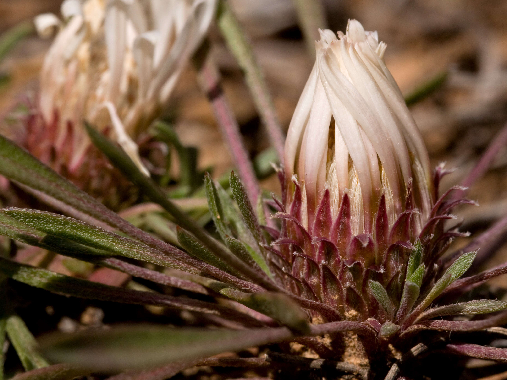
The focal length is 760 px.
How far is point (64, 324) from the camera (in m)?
0.070
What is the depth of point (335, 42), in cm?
5.8
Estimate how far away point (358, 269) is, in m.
0.058
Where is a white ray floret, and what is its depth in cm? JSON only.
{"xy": [356, 134], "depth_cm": 5.6}
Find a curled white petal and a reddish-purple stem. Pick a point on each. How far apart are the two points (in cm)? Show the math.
Curled white petal: at (124, 138), depth ≈ 7.0 cm
Reddish-purple stem: at (228, 126), depth ≈ 7.9 cm
Difference across the image ≈ 0.9 cm
Depth difference = 7.9 − 7.0 = 0.9 cm
Straight-line distance = √(difference across the image² + depth difference²) = √(0.9² + 0.9²) = 1.3 cm
